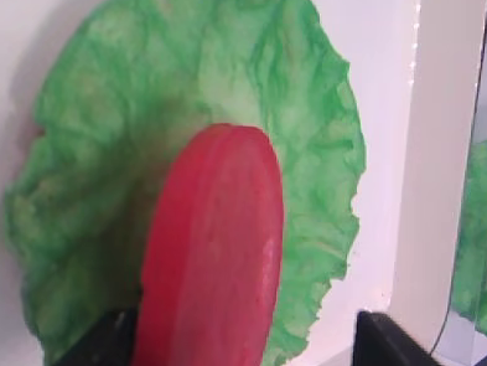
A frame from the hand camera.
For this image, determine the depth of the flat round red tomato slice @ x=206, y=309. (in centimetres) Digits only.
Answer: 12
